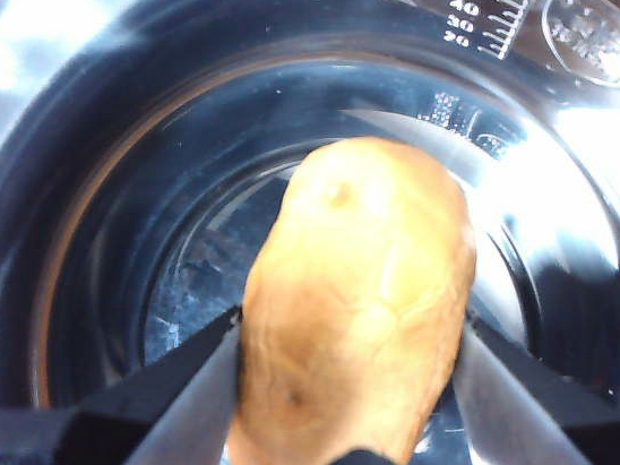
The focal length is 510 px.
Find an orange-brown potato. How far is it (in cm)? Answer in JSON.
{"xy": [356, 289], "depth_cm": 9.9}
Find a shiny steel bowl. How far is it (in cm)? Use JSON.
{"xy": [108, 120], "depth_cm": 13.4}
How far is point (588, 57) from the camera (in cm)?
11.5
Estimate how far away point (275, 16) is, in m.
0.13
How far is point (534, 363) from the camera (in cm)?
10.2
